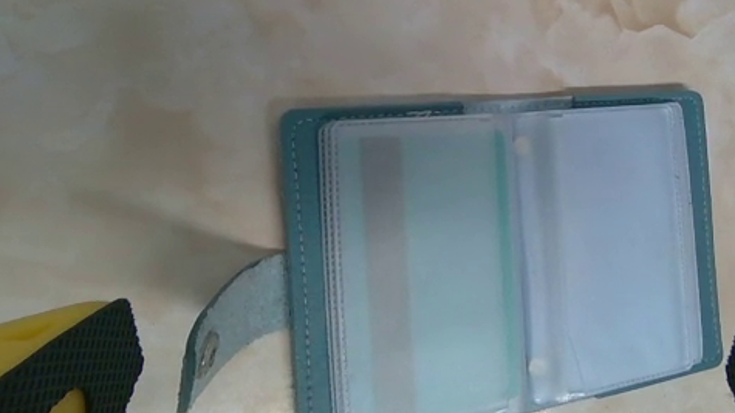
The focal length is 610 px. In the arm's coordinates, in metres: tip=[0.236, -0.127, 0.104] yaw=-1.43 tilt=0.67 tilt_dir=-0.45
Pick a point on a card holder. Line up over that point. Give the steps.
Card holder: at (495, 274)
Spot straight below the gripper: (311, 262)
Error right in the image ≈ 0.058 m
Error up in the image ≈ -0.006 m
Image right, in the arm's axes = (cos(yaw), sin(yaw)) = (cos(-1.43), sin(-1.43)) = (0.140, -0.990)
Image up, in the arm's axes = (-sin(yaw), cos(yaw)) = (0.990, 0.140)
Move = error right * image right + error up * image up = 0.058 * (0.140, -0.990) + (-0.006) * (0.990, 0.140) = (0.002, -0.058) m
Goal = tip + move = (0.236, -0.127) + (0.002, -0.058) = (0.238, -0.185) m
Distance to move = sqrt(0.002^2 + (-0.058)^2) = 0.058 m
Lined up before moving (within 0.02 m)? 0.058 >= 0.02, so no
